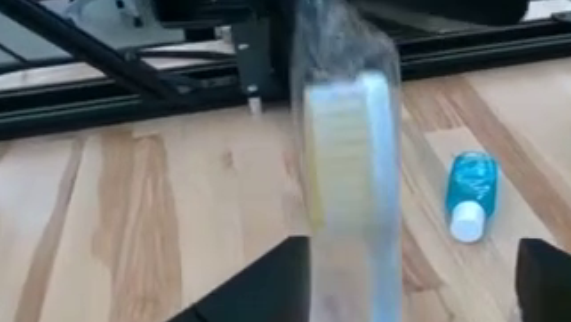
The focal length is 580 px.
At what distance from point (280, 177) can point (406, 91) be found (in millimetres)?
190

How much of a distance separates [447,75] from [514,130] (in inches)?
4.97

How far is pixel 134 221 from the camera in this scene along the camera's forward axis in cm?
47.0

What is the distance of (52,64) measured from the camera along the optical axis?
2.343 feet

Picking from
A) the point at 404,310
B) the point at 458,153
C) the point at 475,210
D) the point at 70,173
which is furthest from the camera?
the point at 70,173

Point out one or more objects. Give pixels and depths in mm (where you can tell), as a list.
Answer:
- wrapped toothbrush [345, 225]
- small teal tube [468, 193]: 420 mm

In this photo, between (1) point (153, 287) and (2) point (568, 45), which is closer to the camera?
(1) point (153, 287)

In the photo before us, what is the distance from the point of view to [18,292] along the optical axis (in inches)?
16.46

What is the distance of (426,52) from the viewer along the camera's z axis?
0.64 m

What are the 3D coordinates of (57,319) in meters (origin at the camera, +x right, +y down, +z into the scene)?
(-0.145, 0.102, 0.393)

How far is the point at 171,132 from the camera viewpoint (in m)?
0.58

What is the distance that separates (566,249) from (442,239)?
8.8 cm

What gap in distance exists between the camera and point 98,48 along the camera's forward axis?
562mm

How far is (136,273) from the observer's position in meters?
0.42

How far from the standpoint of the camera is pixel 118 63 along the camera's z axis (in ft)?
1.88

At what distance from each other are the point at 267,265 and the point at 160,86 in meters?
0.52

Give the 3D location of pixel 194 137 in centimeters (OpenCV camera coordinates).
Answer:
(-8.4, -2.2, 56.4)

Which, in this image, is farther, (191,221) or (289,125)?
(289,125)
